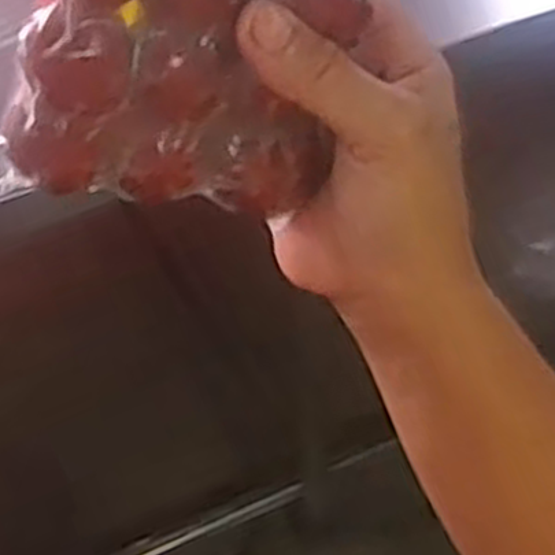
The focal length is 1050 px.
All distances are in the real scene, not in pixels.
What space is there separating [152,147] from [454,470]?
15.8 cm

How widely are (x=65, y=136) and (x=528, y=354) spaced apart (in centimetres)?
17.4

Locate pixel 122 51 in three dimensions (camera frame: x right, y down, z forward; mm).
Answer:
(-46, -68, 308)

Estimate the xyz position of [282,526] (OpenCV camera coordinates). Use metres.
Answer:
(0.006, 0.365, 1.586)

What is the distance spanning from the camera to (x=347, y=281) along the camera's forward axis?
13.40 inches

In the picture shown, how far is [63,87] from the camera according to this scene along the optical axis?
0.308m

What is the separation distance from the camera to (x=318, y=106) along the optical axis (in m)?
0.309

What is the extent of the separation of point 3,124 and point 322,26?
10.2 centimetres

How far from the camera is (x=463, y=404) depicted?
0.365 metres

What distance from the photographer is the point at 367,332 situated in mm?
360

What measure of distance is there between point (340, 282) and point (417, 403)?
5.6 cm

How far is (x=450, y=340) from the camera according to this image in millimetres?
352

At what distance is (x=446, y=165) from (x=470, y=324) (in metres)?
0.057

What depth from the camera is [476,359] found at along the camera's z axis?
0.358 m

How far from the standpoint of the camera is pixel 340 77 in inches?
11.95

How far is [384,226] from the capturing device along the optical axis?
322mm

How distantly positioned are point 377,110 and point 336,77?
0.050ft

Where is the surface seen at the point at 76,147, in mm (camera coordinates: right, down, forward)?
(-62, -40, 318)
